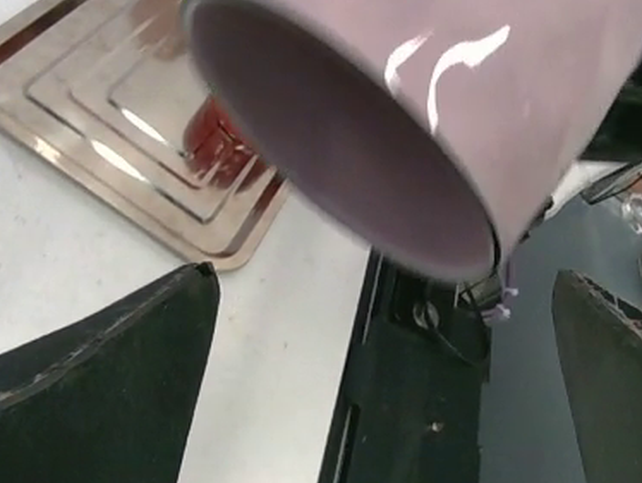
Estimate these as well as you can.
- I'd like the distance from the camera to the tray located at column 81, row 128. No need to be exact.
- 0.54 meters
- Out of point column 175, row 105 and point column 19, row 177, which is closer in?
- point column 19, row 177
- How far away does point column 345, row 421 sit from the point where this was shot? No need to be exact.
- 0.56 meters
